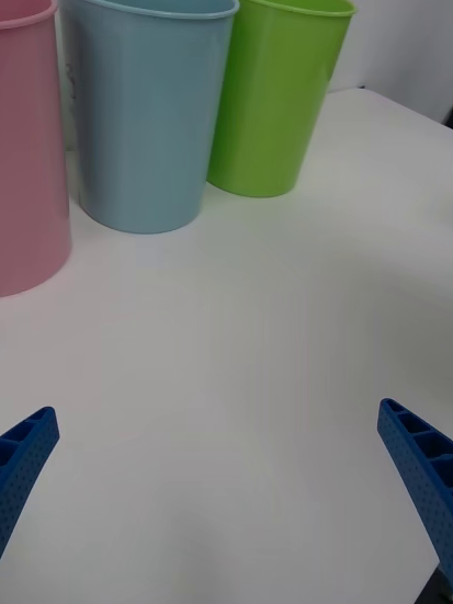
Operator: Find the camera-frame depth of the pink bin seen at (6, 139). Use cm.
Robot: 29.7
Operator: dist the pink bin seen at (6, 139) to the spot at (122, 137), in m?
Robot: 0.125
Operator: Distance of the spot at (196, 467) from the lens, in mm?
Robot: 307
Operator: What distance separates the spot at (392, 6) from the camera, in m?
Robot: 0.849
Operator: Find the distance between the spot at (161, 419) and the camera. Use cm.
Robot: 32.9
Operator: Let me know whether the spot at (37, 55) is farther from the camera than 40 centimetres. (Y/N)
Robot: N
